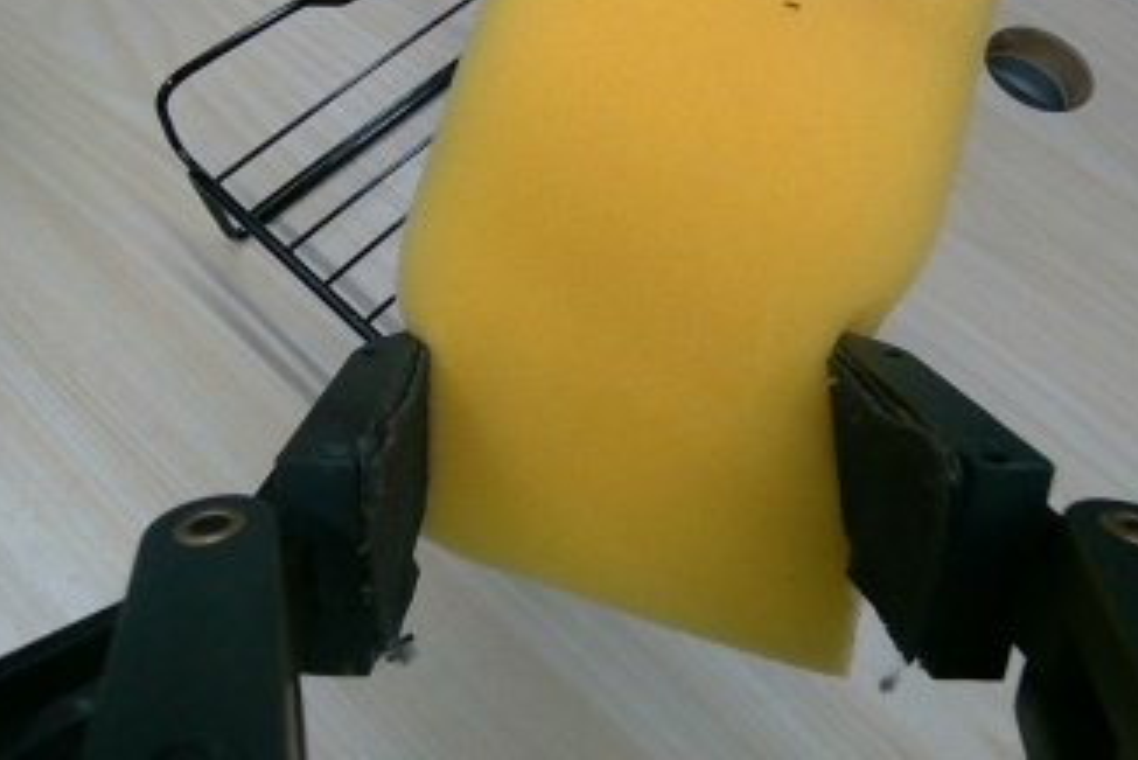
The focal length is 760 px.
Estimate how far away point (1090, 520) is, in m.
0.067
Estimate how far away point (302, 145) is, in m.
0.287
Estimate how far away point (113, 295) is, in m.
0.256
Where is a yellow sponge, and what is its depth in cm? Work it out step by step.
Position in the image: (684, 190)
Opposite edges: (421, 186), (900, 292)
Size in pixels = √((900 − 421)² + (292 − 186)²) = 491 px
Real size ≈ 6.6 cm
Depth = focal length × real size / size in pixels = 760 × 6.6 / 491 = 10.2 cm
